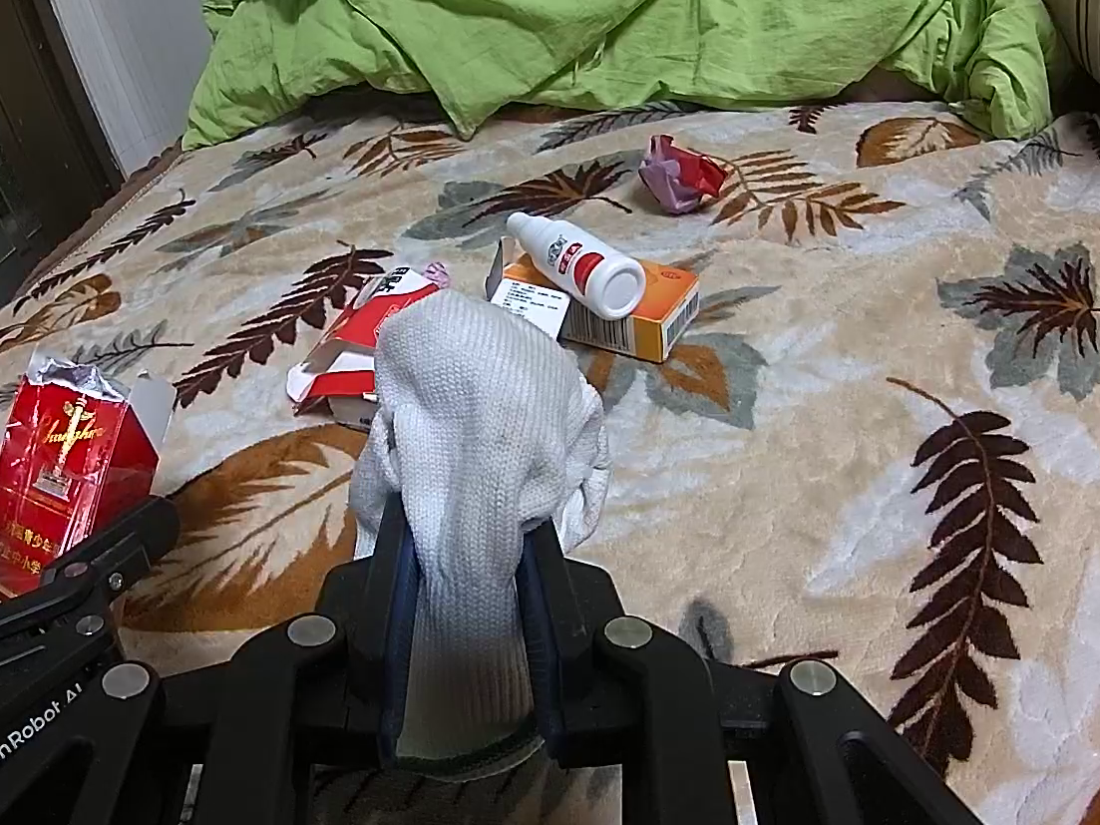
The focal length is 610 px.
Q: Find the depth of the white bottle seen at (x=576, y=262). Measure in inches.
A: ~10.7 in
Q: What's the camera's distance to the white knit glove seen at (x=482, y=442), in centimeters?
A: ~10.4 cm
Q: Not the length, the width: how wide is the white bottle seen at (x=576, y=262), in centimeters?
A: ~2.9 cm
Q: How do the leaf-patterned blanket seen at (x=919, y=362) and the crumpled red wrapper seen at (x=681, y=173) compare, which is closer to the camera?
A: the leaf-patterned blanket
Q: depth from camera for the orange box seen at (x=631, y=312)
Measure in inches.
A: ~10.8 in
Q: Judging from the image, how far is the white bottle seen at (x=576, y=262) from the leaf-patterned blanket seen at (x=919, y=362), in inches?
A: ~6.8 in
